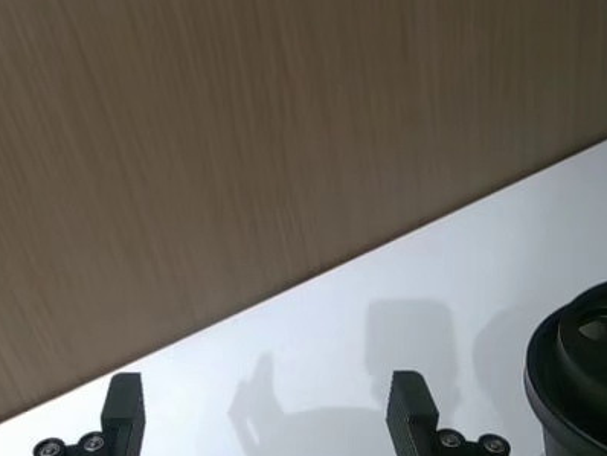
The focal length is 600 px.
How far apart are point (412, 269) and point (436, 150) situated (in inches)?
4.00

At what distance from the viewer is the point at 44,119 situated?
0.31 m

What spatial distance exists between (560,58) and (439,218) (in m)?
0.16

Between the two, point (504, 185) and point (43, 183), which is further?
point (504, 185)

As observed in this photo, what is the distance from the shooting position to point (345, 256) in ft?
1.52

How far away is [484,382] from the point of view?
1.067 feet

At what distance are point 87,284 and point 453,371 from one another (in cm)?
22.1

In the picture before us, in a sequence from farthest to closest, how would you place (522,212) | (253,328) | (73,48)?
(522,212)
(253,328)
(73,48)

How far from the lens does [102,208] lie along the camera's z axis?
0.35 meters

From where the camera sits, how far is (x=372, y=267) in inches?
17.33

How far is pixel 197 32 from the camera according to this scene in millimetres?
342

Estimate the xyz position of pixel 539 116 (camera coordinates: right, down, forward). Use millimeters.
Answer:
(194, -91, 523)

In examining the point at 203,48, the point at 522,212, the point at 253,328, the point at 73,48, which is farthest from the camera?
the point at 522,212

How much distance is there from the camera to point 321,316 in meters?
0.40

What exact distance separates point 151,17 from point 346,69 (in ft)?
0.45

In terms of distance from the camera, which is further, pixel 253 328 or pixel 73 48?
pixel 253 328

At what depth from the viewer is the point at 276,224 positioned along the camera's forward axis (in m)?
0.42

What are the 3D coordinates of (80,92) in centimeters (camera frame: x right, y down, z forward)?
(-12.0, -7.3, 31.7)

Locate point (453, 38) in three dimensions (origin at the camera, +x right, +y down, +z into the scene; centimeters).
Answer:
(10.5, -13.3, 44.4)

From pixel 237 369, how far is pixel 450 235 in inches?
7.77

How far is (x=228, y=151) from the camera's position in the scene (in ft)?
1.24

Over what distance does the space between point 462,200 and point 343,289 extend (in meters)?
0.15

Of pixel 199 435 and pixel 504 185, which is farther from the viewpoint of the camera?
pixel 504 185
